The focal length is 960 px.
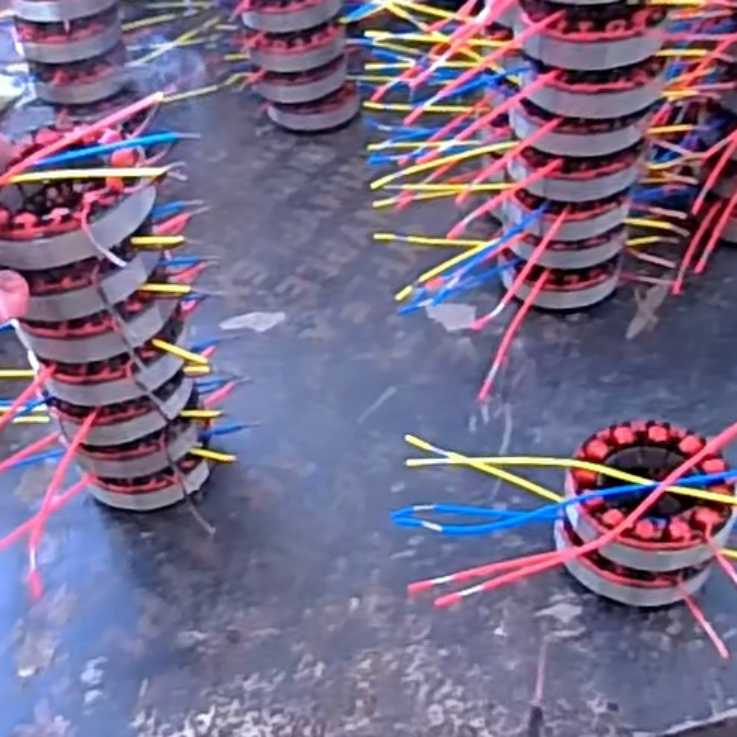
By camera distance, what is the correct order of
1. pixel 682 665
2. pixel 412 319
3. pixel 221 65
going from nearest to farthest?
1. pixel 682 665
2. pixel 412 319
3. pixel 221 65

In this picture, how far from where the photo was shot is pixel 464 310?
2.287ft

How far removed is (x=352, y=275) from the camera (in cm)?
73.9

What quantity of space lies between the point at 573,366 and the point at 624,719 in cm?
25.1

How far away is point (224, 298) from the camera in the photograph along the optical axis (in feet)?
2.357

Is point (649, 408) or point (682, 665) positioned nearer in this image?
point (682, 665)

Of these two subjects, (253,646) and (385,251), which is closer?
(253,646)

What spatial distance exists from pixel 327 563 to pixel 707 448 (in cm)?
22.2

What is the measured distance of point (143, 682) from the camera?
51.3 cm

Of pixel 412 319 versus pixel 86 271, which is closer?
pixel 86 271

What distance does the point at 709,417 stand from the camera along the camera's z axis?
0.619 metres

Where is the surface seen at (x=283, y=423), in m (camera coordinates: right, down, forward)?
(-0.057, 0.037, 0.635)

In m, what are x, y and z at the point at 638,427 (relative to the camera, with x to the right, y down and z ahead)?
(0.152, 0.034, 0.544)

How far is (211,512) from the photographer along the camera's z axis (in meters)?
0.592

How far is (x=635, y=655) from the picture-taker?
1.675 feet

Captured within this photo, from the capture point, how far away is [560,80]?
565 millimetres

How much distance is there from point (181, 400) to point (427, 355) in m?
0.198

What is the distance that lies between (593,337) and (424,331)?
0.385 ft

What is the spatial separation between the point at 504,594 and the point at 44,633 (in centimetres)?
26.1

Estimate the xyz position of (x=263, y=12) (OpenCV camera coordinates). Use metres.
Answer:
(-0.087, -0.295, 0.801)

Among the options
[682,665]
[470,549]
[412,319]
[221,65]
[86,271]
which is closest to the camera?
[86,271]

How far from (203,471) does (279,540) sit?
6.8 centimetres

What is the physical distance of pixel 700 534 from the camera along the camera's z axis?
489 millimetres
